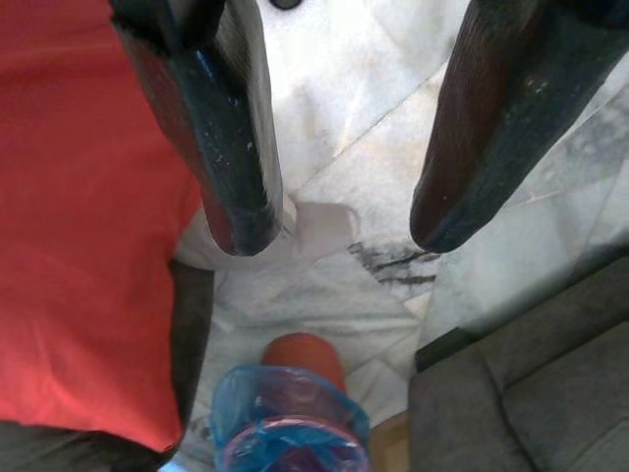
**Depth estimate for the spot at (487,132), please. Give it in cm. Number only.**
6.1

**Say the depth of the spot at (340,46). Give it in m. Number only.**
0.632

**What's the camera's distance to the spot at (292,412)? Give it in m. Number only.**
0.673

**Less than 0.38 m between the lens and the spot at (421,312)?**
No.

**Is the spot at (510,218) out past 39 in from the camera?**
No.

